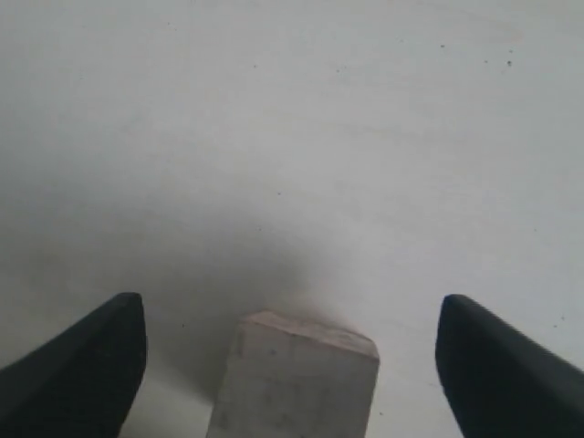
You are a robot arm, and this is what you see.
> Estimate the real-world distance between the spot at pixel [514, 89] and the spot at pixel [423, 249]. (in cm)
7 centimetres
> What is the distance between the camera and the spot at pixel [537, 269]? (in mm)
161 millimetres
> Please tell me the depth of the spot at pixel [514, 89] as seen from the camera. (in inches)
7 inches
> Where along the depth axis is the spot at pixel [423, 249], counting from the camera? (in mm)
166 millimetres
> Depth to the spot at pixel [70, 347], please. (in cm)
9 centimetres
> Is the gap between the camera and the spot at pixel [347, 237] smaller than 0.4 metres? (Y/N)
Y
